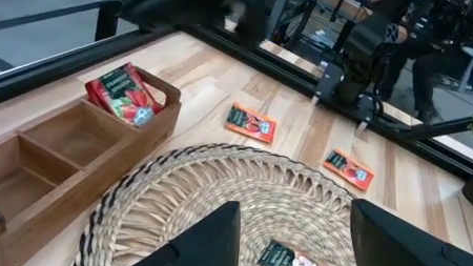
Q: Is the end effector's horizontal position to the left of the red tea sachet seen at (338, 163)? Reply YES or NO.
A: YES
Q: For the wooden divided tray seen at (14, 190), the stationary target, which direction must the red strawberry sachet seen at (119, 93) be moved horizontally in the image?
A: Left
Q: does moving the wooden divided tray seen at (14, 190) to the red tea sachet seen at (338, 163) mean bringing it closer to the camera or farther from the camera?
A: Farther
